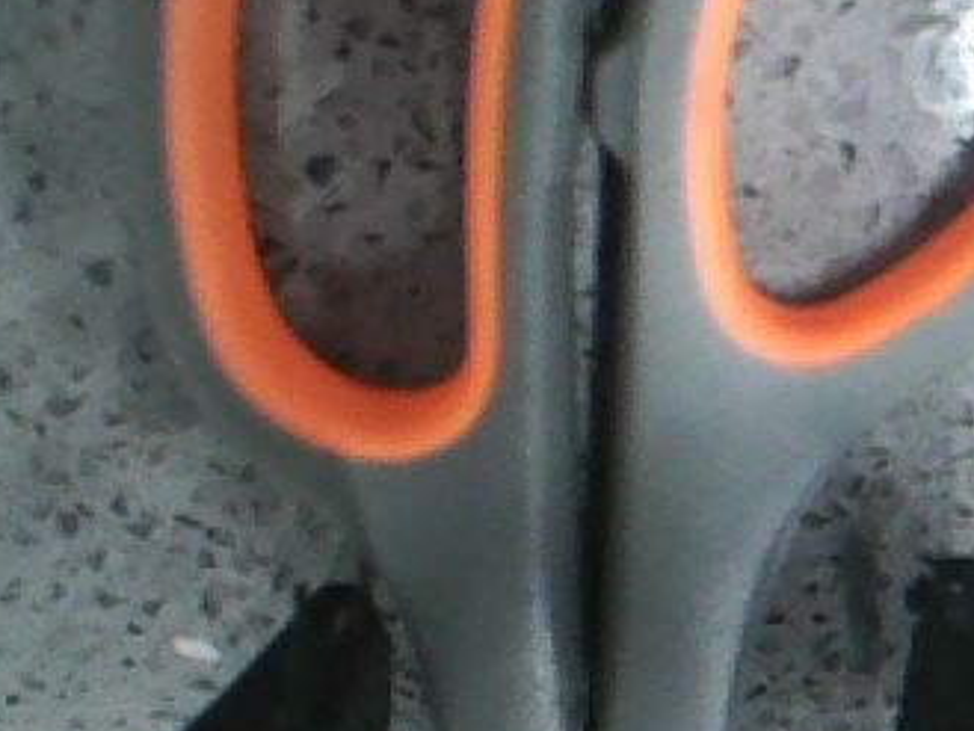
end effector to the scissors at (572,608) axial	0.4 in
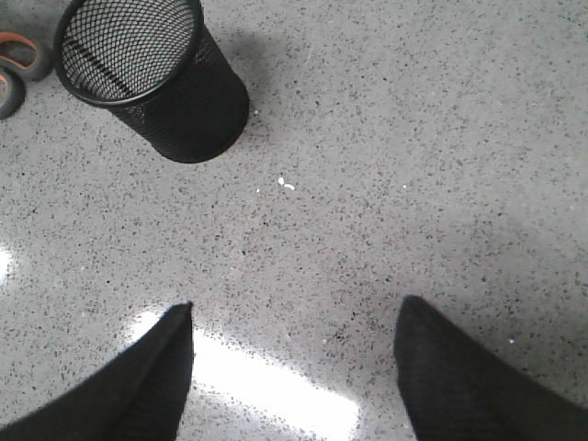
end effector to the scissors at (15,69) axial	12.1 in
